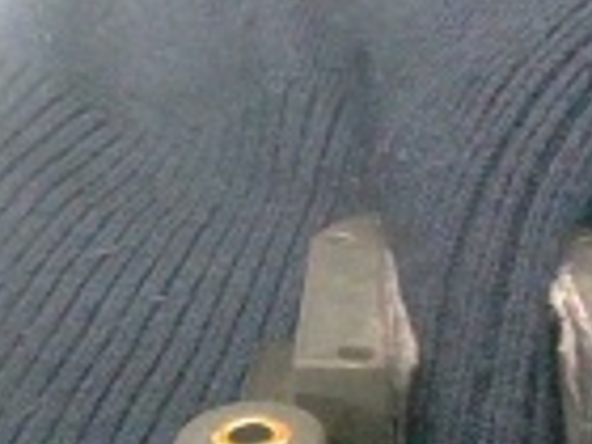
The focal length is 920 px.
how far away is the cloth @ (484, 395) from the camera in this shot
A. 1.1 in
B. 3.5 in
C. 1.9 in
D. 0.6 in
B. 3.5 in
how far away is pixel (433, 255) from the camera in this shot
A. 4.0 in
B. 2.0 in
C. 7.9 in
A. 4.0 in
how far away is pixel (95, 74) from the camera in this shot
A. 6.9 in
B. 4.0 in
A. 6.9 in
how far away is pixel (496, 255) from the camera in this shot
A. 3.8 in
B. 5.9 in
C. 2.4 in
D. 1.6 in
A. 3.8 in
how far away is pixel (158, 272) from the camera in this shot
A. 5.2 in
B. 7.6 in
A. 5.2 in
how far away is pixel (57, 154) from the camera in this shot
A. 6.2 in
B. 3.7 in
A. 6.2 in
